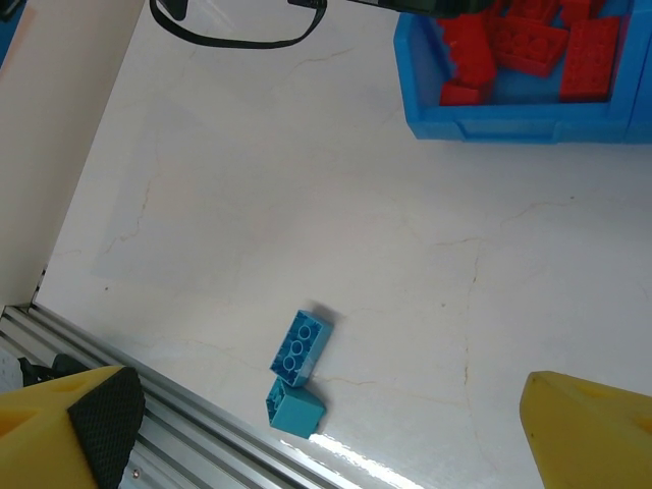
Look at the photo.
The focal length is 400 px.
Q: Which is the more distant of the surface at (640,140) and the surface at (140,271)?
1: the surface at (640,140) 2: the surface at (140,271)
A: 2
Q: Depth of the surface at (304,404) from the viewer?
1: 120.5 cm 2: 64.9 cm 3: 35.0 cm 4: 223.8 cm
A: 3
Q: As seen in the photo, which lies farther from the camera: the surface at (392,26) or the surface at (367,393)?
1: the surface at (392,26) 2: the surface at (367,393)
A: 1
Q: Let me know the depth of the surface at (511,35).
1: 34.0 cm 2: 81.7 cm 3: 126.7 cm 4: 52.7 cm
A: 1
